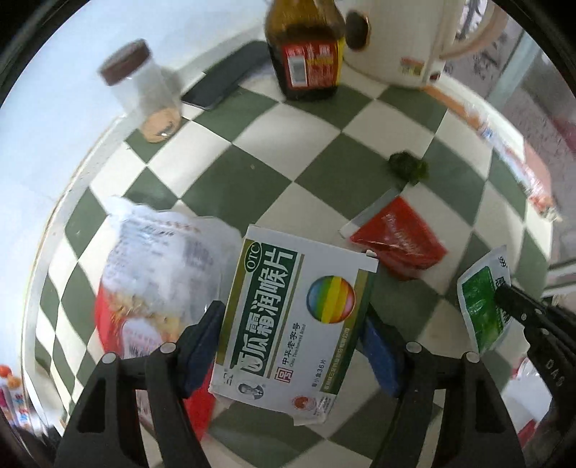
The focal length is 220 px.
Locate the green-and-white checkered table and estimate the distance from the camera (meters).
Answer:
[259, 173], 0.207 meters

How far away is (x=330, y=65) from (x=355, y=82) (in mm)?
73

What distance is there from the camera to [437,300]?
0.521 feet

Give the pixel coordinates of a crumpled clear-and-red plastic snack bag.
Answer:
(151, 274)

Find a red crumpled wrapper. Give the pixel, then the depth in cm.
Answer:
[400,238], 17.3 cm

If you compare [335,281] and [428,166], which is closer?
[335,281]

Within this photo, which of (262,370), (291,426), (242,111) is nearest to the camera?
(262,370)

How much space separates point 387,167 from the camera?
19.5cm

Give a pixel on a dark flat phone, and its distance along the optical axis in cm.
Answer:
[227,76], 25.6 cm

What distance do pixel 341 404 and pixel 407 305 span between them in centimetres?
10.0

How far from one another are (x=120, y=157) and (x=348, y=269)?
0.336 meters

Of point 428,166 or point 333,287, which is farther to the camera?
point 428,166

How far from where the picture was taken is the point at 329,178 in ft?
0.650

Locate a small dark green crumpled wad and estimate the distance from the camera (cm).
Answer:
(409,167), 18.5 cm

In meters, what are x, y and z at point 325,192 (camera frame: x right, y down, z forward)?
(0.032, -0.047, 0.195)

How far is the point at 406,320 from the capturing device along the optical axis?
15.9 cm

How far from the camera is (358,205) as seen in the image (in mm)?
188

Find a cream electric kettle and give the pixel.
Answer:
[400, 40]

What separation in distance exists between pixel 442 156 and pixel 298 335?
9.48 inches

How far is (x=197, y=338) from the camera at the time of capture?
8.2cm

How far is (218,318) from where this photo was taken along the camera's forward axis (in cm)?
9.9

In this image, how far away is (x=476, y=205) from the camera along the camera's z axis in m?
0.175

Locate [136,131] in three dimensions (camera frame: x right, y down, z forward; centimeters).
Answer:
(-23.5, -17.3, 24.9)
